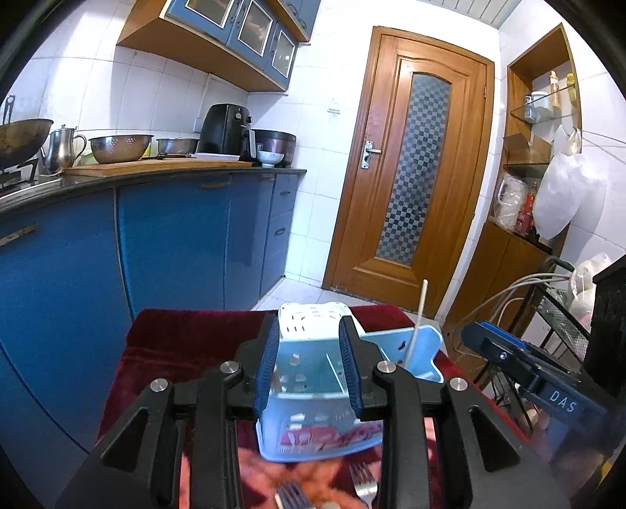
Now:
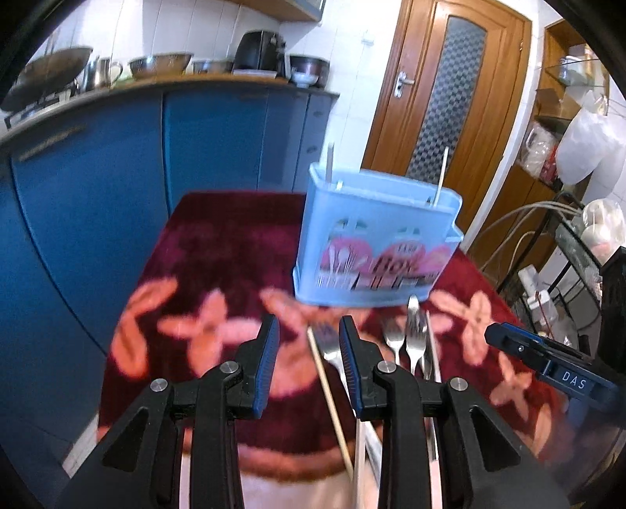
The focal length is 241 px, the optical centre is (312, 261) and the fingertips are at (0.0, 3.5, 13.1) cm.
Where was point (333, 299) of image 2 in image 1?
[300, 457]
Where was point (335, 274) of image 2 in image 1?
[298, 446]
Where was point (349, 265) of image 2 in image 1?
[312, 441]
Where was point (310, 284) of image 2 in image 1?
[274, 447]
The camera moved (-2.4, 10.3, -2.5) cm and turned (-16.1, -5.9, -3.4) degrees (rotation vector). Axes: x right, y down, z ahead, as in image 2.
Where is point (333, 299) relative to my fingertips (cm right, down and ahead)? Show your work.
Match in image 1: (300, 457)
Lens distortion: too large to triangulate
Depth ~ 26.5 cm
Right of the camera = (x - centre x) * depth / focal length = (333 - 312) * 26.5 / 241 = 2.3 cm
Down from the camera = (y - centre y) * depth / focal length = (299 - 261) * 26.5 / 241 = 4.2 cm
Offset = (right, down, depth) - fingertips = (2.3, 4.2, 26.5) - (0.0, 3.5, 13.1) = (2.3, 0.7, 13.4) cm
Would the fingertips close on that exact spot? no
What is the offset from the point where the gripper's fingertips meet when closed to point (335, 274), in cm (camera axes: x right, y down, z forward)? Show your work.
Match in image 1: (298, 446)
Lens distortion: too large to triangulate
Depth ~ 24.3 cm
Right of the camera = (x - centre x) * depth / focal length = (335 - 312) * 24.3 / 241 = 2.3 cm
Down from the camera = (y - centre y) * depth / focal length = (274 - 261) * 24.3 / 241 = 1.3 cm
Offset = (right, down, depth) - fingertips = (2.3, 1.3, 24.3) - (0.0, 3.5, 13.1) = (2.3, -2.2, 11.2) cm
Would the fingertips close on that exact spot? no
